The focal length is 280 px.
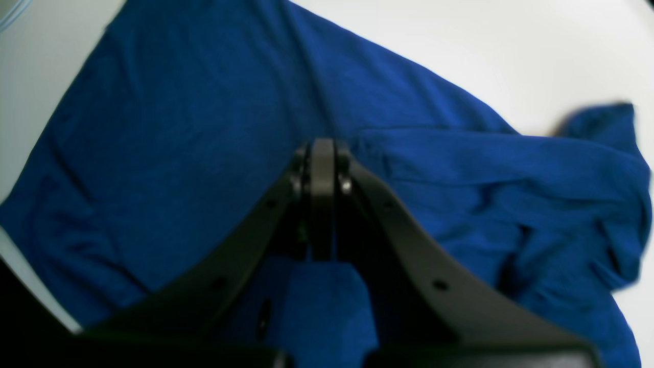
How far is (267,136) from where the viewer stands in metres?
0.248

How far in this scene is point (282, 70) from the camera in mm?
252

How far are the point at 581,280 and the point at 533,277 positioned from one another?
0.117 feet

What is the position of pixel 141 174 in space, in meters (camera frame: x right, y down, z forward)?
(-0.176, -0.009, 0.263)

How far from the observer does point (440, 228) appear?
8.76 inches

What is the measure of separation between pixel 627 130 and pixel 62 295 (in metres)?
0.513

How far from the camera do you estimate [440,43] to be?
238 mm

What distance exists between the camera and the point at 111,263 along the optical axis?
261mm

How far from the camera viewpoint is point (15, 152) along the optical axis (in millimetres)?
290

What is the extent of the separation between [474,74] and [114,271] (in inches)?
14.40

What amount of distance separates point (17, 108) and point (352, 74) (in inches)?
14.01

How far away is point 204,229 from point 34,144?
0.687ft

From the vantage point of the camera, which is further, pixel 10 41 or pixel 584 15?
pixel 10 41

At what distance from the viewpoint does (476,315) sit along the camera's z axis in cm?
4.9

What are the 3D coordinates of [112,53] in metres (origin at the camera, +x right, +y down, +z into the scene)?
(-0.216, -0.131, 0.278)

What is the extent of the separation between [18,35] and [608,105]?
0.575m

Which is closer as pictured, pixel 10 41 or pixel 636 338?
pixel 636 338

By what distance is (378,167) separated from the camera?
0.234m

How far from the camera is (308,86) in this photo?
24.7cm

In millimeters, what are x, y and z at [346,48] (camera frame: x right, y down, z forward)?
(16, -119, 246)
